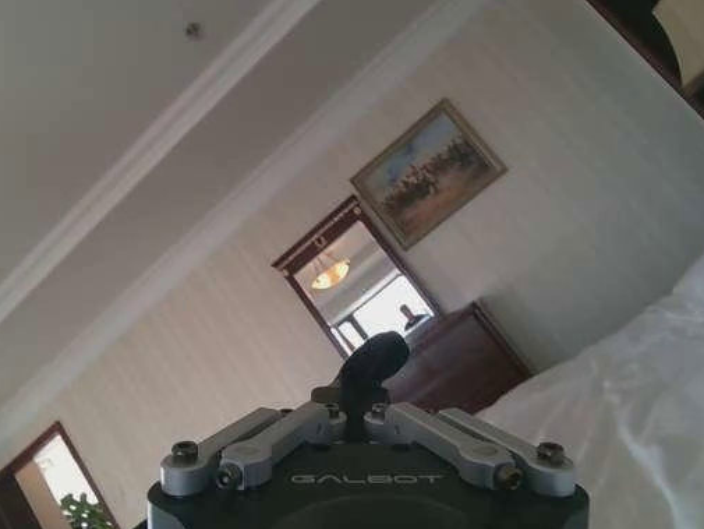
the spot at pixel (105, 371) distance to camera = 4.18 m
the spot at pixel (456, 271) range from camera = 3.45 m
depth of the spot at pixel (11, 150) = 2.36 m
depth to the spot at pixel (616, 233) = 3.19 m
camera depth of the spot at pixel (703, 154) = 3.07 m
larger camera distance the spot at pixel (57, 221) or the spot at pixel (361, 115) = The spot at pixel (361, 115)
